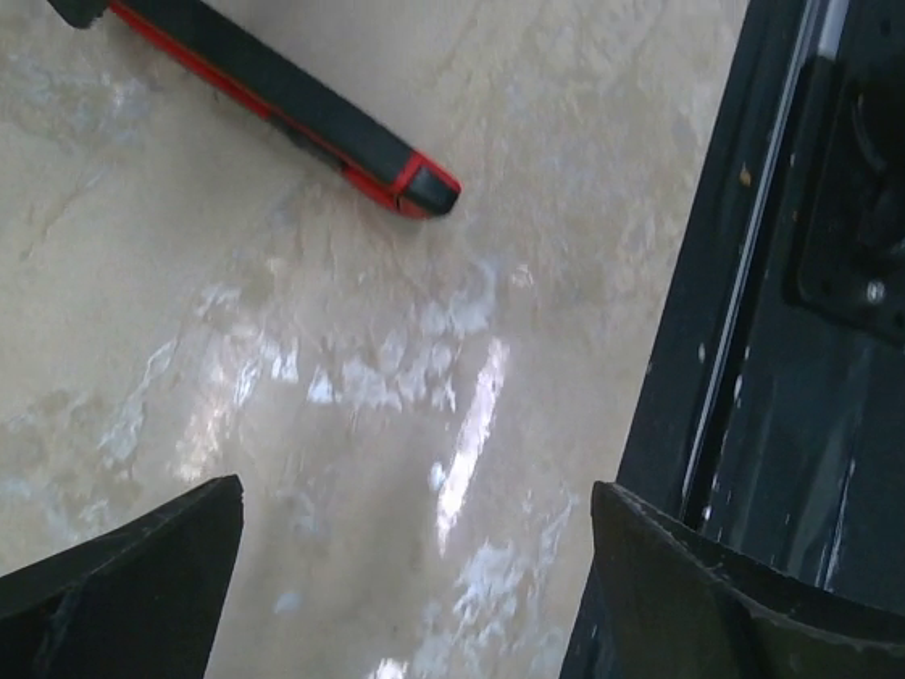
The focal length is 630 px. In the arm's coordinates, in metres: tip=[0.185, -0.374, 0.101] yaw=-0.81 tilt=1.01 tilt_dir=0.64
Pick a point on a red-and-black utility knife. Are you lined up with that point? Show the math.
Red-and-black utility knife: at (397, 176)
Going straight down, the gripper lands at: (379, 494)
Gap right in the image ≈ 0.001 m
Gap up in the image ≈ 0.107 m
Image right, in the arm's axes = (cos(yaw), sin(yaw)) = (cos(-0.81), sin(-0.81)) = (0.689, -0.724)
Image up, in the arm's axes = (-sin(yaw), cos(yaw)) = (0.724, 0.689)
Move = gap right · image right + gap up · image up = 0.001 · (0.689, -0.724) + 0.107 · (0.724, 0.689) = (0.078, 0.073) m
Goal = tip + move = (0.185, -0.374) + (0.078, 0.073) = (0.263, -0.301) m
Length of the move = √(0.078² + 0.073²) = 0.107 m
Lined up (within 0.02 m)? 0.107 ≥ 0.02, so no
